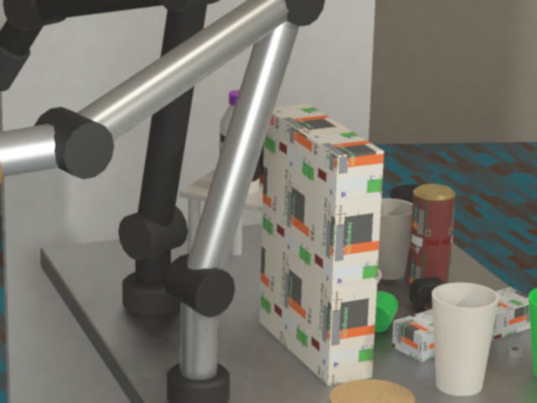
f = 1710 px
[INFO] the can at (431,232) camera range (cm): 216
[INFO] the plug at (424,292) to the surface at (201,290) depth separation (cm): 32
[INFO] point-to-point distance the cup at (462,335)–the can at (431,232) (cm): 30
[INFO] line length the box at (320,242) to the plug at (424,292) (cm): 27
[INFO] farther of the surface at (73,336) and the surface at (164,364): surface at (73,336)
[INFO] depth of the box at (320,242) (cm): 190
